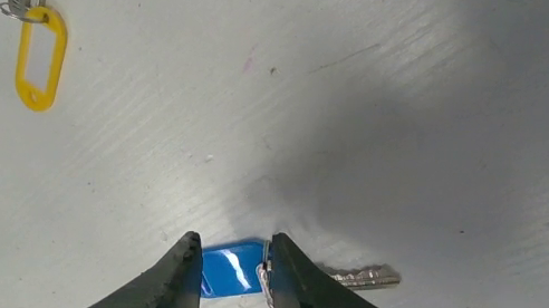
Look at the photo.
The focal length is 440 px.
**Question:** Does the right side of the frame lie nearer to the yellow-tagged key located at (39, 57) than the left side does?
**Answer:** No.

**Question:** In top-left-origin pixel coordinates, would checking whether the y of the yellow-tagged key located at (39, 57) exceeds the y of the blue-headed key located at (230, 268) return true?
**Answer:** No.

